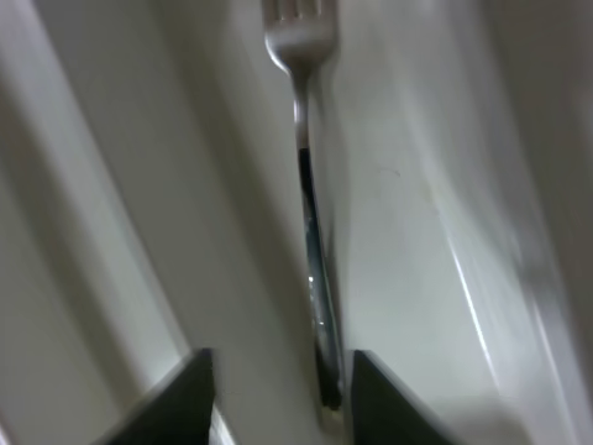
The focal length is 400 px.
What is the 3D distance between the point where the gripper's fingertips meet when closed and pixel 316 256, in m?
0.07

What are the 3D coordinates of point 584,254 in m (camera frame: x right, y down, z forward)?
(0.096, 0.010, 0.136)

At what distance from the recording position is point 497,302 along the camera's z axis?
0.483 ft

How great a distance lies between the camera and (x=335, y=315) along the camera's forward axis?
16.4 cm

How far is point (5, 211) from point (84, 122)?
62mm

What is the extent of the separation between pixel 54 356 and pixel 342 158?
6.42 inches

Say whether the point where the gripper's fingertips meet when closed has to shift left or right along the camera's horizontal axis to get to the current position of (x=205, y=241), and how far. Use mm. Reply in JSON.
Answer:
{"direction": "left", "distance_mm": 31}

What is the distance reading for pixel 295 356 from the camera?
0.17 metres

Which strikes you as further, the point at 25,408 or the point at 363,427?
the point at 25,408

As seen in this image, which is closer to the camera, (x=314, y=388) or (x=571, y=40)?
(x=571, y=40)

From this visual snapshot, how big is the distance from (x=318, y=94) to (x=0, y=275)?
0.527ft

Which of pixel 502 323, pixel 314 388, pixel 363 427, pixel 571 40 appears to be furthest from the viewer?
pixel 314 388

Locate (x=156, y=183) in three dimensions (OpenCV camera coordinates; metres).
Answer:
(-0.052, -0.015, 0.147)

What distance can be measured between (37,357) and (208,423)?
138 mm

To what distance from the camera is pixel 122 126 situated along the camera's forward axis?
0.15m

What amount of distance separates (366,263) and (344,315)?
2.5 cm

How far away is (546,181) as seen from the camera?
13.3 centimetres

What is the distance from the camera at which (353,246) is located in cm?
15.5

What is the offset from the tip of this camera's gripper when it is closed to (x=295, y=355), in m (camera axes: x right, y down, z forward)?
(0.004, 0.023, 0.078)

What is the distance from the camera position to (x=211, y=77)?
150 millimetres

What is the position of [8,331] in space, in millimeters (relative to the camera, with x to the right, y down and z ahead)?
(-128, 48, 170)

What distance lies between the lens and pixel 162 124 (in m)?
0.15

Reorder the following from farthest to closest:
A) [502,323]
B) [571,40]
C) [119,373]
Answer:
[119,373]
[502,323]
[571,40]

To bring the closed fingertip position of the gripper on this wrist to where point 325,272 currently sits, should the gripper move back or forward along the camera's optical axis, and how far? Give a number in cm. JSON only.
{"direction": "forward", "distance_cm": 6.5}

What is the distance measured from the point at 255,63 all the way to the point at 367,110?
44 millimetres

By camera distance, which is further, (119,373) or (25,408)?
(119,373)

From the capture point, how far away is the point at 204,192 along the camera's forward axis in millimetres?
157
